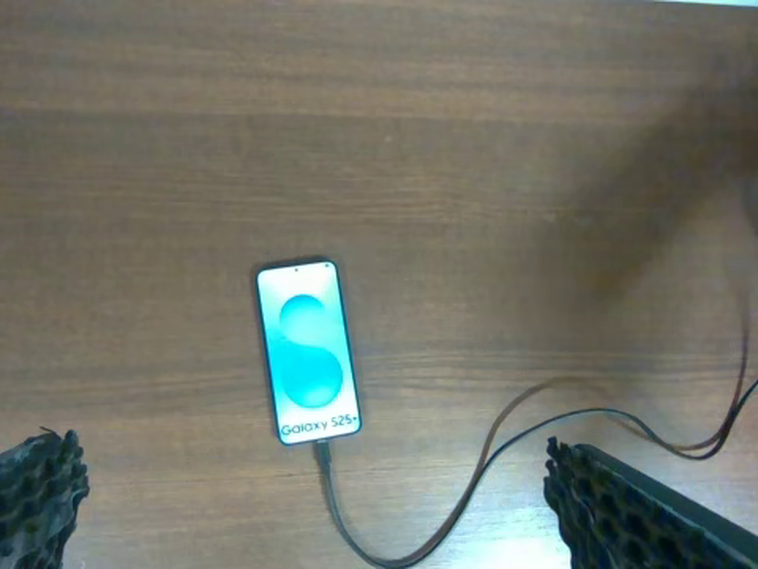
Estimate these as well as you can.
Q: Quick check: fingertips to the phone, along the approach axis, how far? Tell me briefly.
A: 305 mm more.
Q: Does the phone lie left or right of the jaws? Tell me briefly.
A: Left, no doubt.
